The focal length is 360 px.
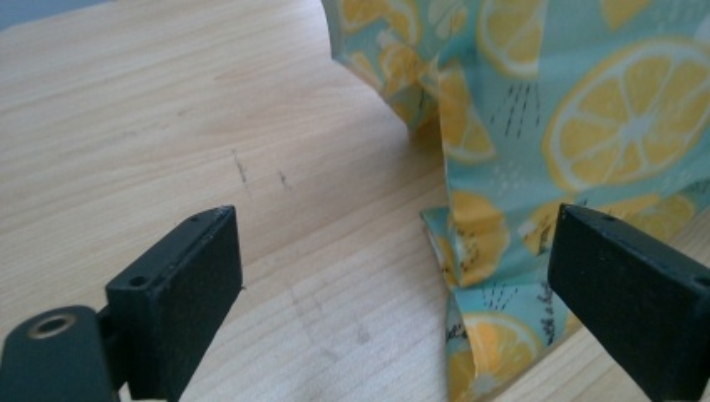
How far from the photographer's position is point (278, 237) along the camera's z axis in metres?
0.191

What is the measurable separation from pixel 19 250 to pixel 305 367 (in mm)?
169

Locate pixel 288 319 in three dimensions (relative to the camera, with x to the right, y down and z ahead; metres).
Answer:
(-0.029, 0.054, 0.165)

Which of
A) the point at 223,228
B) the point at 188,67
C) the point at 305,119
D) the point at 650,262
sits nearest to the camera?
the point at 650,262

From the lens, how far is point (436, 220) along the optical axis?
0.188 meters

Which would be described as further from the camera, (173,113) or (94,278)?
(173,113)

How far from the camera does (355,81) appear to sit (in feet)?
0.869

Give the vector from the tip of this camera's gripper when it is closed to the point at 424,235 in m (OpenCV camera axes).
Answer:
(0.026, 0.011, 0.075)

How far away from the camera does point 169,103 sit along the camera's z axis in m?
0.260

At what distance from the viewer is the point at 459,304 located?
149mm

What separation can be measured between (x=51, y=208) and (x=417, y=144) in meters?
0.220

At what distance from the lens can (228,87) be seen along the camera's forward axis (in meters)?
0.267

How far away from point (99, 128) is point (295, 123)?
0.136 metres

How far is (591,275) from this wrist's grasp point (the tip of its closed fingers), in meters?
0.054

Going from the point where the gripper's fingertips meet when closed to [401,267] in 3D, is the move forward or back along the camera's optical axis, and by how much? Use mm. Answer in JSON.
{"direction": "forward", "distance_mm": 65}

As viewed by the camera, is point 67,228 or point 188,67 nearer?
point 67,228

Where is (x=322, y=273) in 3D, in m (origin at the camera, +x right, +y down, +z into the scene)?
(-0.015, 0.036, 0.178)

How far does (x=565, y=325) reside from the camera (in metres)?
0.147

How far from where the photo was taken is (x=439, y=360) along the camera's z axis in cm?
15.2

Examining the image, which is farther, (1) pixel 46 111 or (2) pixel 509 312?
(1) pixel 46 111

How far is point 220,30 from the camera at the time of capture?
0.315 metres

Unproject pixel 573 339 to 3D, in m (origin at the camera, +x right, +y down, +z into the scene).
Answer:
(0.094, 0.060, 0.154)

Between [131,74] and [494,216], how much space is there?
289 millimetres

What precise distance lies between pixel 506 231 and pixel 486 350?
50 mm

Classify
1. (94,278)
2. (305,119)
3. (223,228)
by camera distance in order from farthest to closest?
(305,119) > (94,278) > (223,228)

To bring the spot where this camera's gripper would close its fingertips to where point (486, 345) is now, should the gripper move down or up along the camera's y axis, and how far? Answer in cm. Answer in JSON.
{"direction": "down", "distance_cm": 4.7}

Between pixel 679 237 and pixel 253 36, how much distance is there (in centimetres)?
32.2
